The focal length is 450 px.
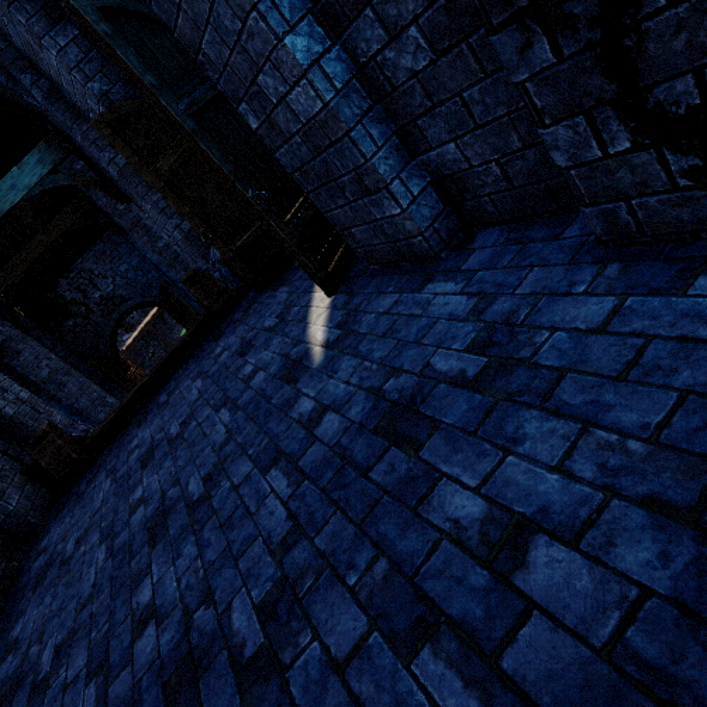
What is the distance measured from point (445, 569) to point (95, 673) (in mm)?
2231

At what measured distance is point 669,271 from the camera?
5.72 ft

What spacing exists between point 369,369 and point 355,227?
1.29 m

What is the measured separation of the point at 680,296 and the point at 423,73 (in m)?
1.59

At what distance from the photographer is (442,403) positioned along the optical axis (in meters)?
2.03

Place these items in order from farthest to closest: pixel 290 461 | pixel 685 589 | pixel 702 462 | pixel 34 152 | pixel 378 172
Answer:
pixel 34 152, pixel 378 172, pixel 290 461, pixel 702 462, pixel 685 589

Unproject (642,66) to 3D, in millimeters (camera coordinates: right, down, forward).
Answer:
(838, -831, 1446)

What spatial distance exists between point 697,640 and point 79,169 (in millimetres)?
15844

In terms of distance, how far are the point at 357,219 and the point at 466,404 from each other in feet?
6.20

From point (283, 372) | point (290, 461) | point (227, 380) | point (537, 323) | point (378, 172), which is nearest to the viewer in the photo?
point (537, 323)

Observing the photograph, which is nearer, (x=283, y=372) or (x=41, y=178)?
(x=283, y=372)

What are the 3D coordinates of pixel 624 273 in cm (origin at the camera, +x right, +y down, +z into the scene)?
(106, -30, 188)

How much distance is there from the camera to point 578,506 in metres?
1.32

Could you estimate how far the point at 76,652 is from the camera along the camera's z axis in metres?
2.60

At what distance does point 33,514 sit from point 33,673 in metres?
3.29

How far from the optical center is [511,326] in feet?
6.90

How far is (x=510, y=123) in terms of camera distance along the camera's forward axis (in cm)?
226

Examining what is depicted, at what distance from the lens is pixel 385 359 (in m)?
2.64

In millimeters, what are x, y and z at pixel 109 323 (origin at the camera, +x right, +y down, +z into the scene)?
(-9153, -1098, 16272)

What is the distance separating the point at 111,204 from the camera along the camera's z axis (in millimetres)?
13315

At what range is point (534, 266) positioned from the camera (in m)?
2.32

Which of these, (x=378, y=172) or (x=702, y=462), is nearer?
(x=702, y=462)

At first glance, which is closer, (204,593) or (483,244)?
(204,593)
